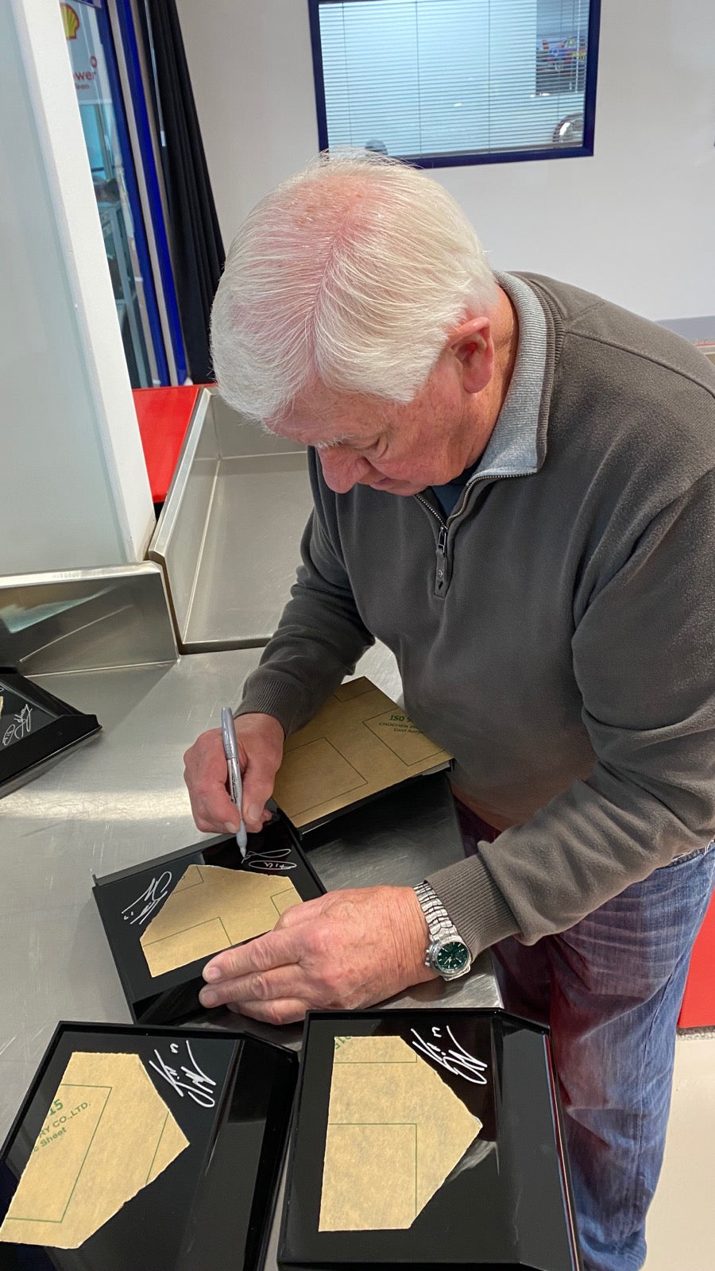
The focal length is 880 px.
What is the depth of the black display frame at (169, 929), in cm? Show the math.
Edges: (114, 961), (323, 885)
Actual size ≈ 21.5 cm
Size in pixels = √((323 - 114)² + (961 - 885)²) = 222 px
Depth = focal length · actual size / size in pixels = 880 · 21.5 / 222 = 85.2 cm
